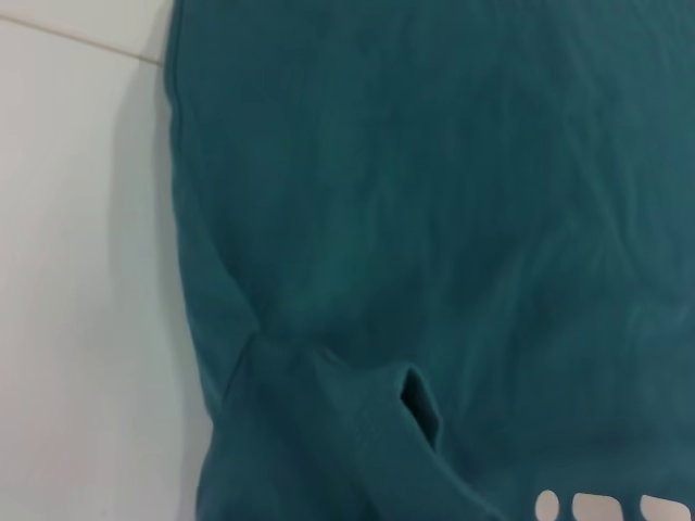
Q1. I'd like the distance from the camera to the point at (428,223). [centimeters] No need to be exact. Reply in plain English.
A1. Depth: 31 cm.

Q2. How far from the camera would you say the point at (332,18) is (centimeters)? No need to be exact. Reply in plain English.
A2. The point at (332,18) sits about 34 cm away.

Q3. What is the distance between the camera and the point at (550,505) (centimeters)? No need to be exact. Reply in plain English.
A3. I'd say 28 cm.

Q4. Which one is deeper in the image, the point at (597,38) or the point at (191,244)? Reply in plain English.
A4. That would be the point at (597,38).

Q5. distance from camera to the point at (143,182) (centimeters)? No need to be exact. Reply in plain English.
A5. About 26 cm.

